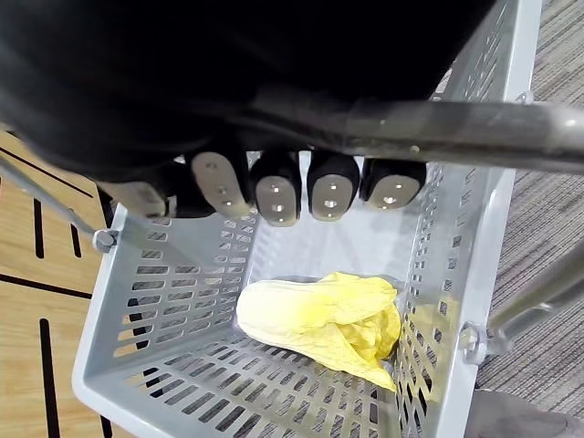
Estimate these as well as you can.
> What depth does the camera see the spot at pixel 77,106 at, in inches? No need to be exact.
~2 inches
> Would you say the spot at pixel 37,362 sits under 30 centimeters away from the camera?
No
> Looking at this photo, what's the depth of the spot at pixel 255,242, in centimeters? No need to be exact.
~35 centimeters
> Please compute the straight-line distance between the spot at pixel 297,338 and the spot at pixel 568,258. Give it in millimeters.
~225 millimeters
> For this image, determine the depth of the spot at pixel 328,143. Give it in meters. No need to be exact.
~0.06 meters
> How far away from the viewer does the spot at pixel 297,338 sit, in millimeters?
~265 millimeters
